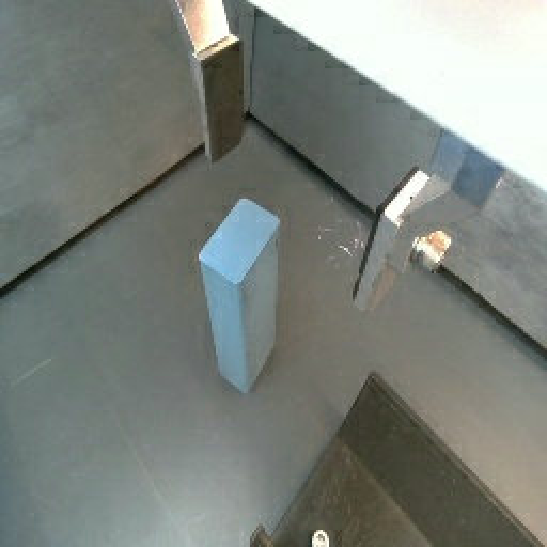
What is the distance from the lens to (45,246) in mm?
290

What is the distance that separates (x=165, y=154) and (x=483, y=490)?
330 mm

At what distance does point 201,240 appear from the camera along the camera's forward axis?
310 mm

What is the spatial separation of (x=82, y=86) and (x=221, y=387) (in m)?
0.239

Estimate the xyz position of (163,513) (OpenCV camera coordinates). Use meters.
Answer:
(-0.064, 0.111, 0.206)

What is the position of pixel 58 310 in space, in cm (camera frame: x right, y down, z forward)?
(-17.2, 2.2, 27.3)

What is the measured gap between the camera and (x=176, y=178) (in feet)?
1.144

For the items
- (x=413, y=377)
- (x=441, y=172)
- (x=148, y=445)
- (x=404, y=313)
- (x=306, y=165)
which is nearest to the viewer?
(x=441, y=172)

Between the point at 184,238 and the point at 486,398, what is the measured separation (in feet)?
0.863

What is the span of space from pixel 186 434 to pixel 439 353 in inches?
7.64

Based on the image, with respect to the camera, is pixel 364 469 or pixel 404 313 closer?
pixel 364 469

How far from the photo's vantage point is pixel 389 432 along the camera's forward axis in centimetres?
20.3

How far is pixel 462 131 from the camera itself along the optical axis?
6.6cm

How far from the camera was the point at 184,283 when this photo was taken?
288 mm

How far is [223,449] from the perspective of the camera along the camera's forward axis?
22.4 centimetres

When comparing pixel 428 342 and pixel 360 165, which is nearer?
pixel 428 342

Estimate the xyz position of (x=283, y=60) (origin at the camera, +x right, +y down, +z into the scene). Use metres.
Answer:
(0.017, -0.169, 0.349)

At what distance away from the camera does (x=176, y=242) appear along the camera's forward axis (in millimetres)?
309

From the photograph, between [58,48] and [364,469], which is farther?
[58,48]

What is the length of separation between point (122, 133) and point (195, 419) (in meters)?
0.217

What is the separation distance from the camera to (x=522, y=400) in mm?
241

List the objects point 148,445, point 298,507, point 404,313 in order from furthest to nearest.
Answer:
point 404,313
point 148,445
point 298,507

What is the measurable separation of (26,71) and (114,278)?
14.8cm
